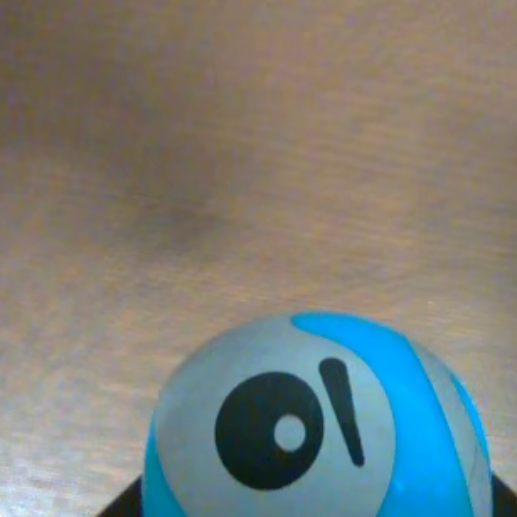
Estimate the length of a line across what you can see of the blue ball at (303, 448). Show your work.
Actual span ~ 4.7 cm
Opposite edges: (149, 448), (487, 448)
Span in pixels = 487 - 149 = 338 px
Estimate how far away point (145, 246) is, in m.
0.171
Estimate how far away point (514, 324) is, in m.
0.175
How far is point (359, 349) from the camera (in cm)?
7.8
